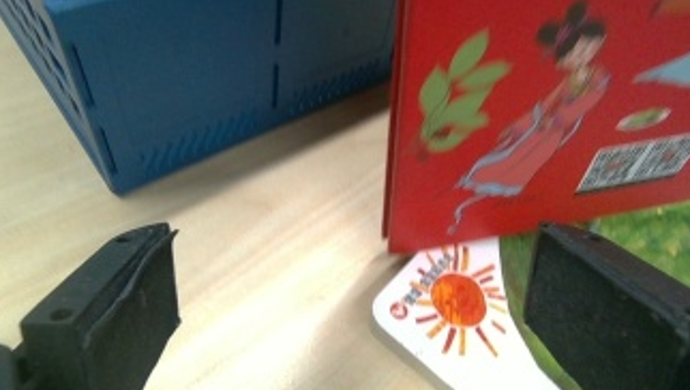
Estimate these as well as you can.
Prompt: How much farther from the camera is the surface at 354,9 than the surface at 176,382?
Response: 2.7 in

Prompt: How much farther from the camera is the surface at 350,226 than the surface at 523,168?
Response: 1.4 in

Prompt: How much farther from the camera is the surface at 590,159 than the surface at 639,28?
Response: 1.5 in

